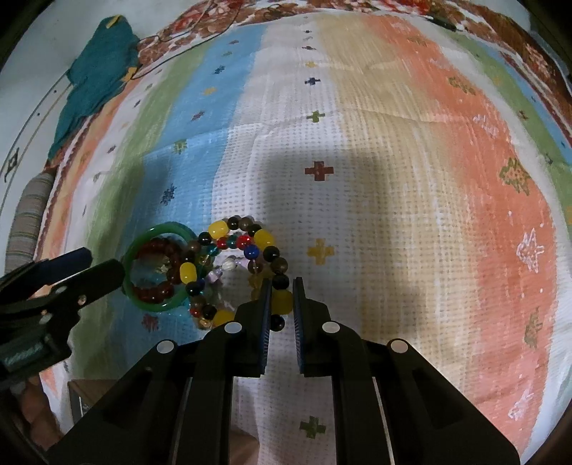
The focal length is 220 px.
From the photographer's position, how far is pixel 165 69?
0.330 m

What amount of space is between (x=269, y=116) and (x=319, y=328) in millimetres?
179

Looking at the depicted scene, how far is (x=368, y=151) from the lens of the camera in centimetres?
14.5

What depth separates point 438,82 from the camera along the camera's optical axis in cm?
16.0

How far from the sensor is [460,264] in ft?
0.358

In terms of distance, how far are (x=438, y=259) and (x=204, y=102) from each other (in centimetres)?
29.1

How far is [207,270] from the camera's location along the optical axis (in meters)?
0.143

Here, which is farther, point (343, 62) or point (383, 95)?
point (343, 62)

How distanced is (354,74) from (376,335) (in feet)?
0.804

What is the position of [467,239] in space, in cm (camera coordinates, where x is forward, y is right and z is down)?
(11.2, 12.4, 0.4)

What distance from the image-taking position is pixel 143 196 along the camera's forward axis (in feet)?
0.638

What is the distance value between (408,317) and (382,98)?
18.5 cm

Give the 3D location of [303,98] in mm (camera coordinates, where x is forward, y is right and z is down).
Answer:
(181, 17, -128)

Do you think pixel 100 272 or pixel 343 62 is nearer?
pixel 100 272

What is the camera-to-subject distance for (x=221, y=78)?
0.242m

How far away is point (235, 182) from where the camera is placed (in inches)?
6.47

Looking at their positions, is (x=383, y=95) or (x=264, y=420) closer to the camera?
(x=264, y=420)

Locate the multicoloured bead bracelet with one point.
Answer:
[250, 250]
